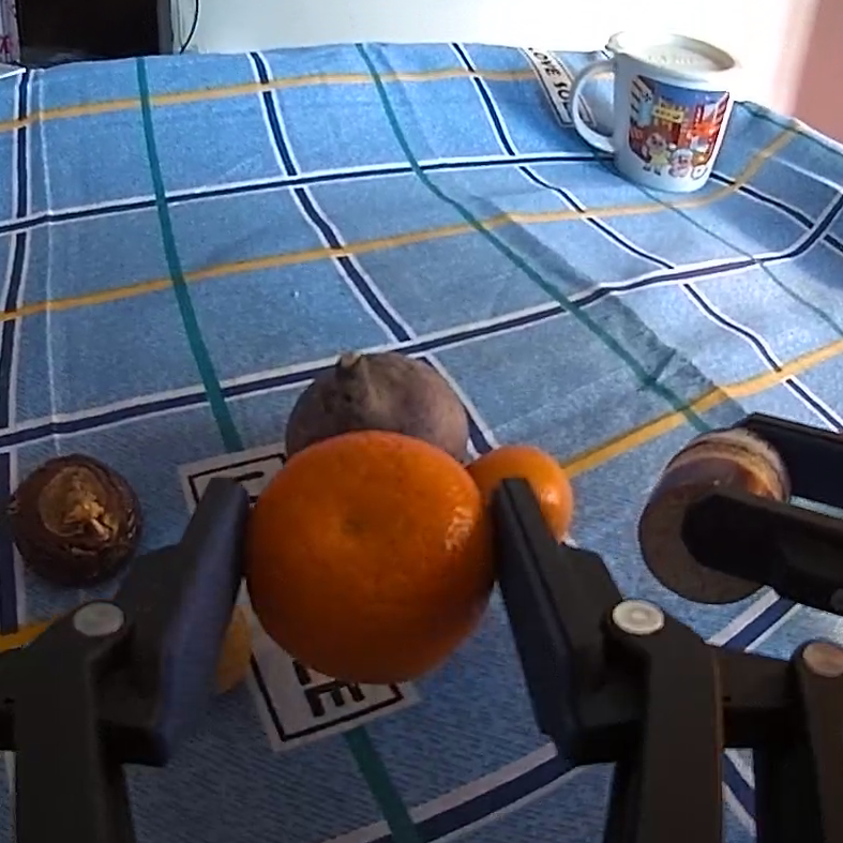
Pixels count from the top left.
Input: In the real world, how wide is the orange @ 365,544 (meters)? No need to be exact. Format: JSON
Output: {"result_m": 0.04}
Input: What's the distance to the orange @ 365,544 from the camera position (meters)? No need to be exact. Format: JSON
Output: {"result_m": 0.10}
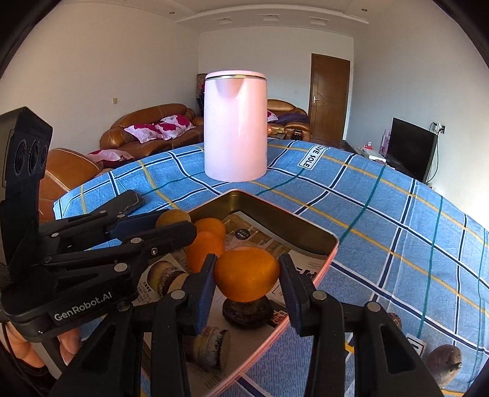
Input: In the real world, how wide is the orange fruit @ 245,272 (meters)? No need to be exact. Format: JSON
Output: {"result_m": 0.04}
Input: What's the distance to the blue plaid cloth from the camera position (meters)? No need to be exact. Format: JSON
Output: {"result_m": 0.18}
